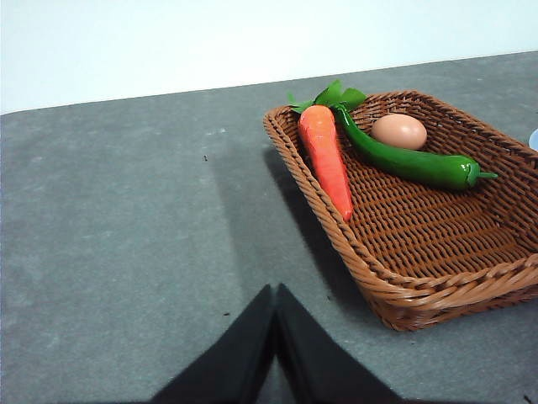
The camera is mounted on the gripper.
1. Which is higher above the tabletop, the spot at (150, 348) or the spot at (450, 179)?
the spot at (450, 179)
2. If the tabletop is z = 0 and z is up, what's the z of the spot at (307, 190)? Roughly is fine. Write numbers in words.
sixty-four millimetres
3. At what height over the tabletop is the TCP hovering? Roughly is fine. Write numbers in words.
one hundred twenty-one millimetres
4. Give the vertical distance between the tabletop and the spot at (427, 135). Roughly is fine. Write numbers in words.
thirty-three millimetres
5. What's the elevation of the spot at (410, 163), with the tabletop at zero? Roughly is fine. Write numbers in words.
thirty-six millimetres
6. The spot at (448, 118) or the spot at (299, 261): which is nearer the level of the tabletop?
the spot at (299, 261)
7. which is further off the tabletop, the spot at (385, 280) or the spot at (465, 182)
the spot at (385, 280)
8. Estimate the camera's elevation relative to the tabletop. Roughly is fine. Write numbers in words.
two hundred fifteen millimetres
